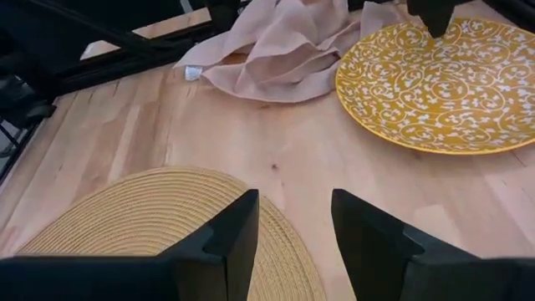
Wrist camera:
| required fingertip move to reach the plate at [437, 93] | 17 cm right; 1 cm up; 20 cm forward |
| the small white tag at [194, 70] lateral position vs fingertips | 13 cm left |
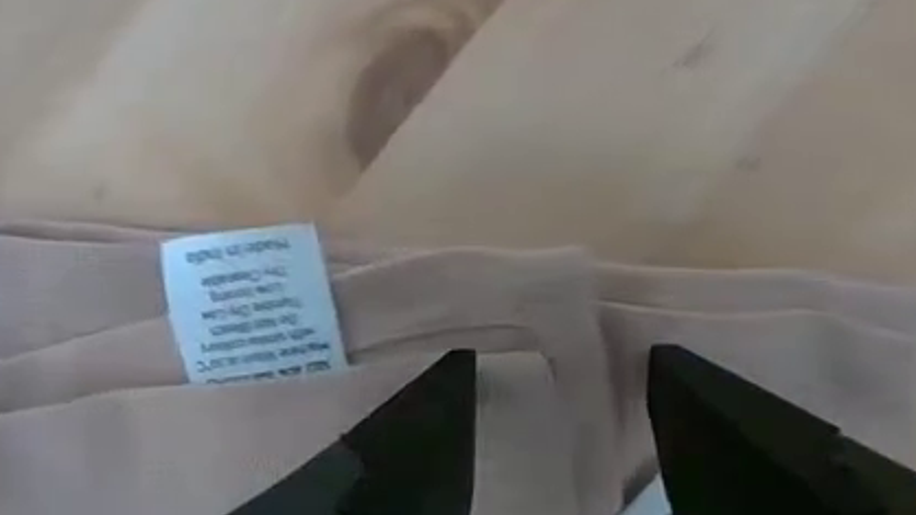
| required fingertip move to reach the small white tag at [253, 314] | 5 cm left; 1 cm up; 1 cm forward |
